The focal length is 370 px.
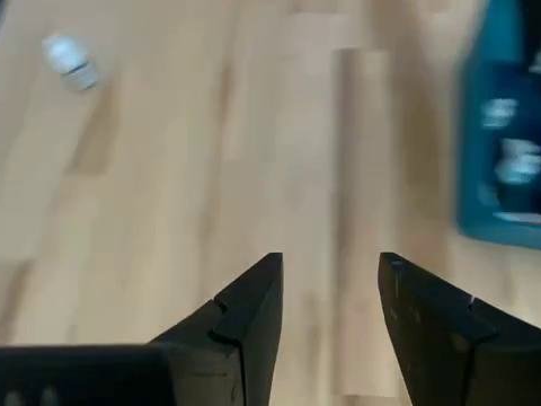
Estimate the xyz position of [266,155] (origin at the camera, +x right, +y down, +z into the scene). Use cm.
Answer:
(-0.2, -3.8, 29.4)

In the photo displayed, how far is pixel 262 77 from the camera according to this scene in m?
0.317

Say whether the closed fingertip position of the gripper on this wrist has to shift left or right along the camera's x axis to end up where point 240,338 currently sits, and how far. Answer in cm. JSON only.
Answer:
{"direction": "left", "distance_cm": 2.5}

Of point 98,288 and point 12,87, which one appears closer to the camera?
point 98,288

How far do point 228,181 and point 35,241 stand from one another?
149 mm

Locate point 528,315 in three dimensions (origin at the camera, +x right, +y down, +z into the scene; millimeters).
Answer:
(181, 79, 241)

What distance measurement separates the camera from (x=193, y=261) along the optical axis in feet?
0.896

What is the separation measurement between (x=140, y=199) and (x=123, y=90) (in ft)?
0.332

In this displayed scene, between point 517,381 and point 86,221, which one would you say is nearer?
point 517,381

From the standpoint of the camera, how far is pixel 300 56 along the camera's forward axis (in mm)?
321

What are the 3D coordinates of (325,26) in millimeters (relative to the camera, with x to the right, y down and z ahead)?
(50, -161, 330)

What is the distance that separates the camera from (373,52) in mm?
317

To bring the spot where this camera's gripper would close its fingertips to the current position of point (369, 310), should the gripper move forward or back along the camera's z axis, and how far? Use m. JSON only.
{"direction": "forward", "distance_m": 0.144}

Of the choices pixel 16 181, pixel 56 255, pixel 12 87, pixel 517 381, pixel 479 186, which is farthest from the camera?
pixel 12 87

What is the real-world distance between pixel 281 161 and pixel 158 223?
0.344ft

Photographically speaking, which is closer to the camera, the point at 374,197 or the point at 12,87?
the point at 374,197

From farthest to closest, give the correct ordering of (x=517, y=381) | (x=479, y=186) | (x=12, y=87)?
(x=12, y=87)
(x=479, y=186)
(x=517, y=381)

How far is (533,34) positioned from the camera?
0.228m

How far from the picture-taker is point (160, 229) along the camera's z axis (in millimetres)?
282

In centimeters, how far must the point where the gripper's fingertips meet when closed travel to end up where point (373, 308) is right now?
16.4

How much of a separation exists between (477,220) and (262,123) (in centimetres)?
17.8

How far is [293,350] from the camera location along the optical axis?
24.9cm

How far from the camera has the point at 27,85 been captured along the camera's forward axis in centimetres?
33.1

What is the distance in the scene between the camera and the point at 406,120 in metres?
0.295

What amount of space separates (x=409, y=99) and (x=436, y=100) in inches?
0.91

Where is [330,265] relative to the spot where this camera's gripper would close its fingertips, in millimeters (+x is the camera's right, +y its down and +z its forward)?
(24, 27, 156)

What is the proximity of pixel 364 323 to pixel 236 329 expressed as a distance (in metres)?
0.210
